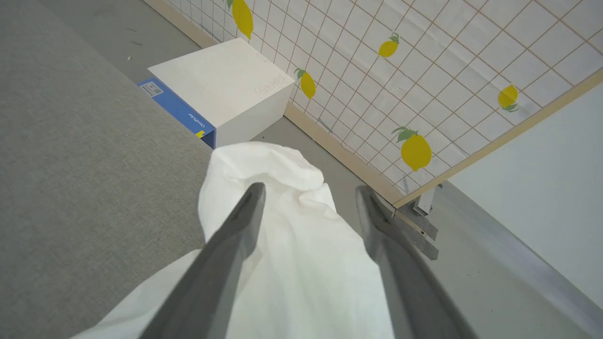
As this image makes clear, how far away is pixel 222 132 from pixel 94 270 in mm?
419

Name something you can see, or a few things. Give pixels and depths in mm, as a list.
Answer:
- white box (221, 89): 556 mm
- lemon-patterned grid wall (424, 70): 466 mm

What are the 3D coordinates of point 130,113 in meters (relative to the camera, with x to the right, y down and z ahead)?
(-0.157, -0.052, 0.210)

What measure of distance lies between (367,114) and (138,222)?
55.2 cm

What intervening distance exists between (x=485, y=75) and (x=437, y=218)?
52.7 centimetres

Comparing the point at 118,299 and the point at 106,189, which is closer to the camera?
the point at 118,299

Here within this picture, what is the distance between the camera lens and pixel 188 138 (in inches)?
8.69

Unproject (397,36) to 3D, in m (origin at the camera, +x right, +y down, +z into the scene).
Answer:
(0.193, -0.267, 0.456)

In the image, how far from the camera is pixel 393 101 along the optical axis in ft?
1.769

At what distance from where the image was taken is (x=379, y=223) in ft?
0.278

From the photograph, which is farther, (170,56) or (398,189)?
(170,56)

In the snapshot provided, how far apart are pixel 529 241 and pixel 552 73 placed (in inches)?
25.44

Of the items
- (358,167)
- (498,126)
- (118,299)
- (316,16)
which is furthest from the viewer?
(358,167)

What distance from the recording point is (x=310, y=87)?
0.647m

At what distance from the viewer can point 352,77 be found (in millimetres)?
561

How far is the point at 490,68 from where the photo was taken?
403 millimetres

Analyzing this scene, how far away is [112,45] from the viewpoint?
70.9cm

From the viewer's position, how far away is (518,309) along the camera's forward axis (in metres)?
0.714
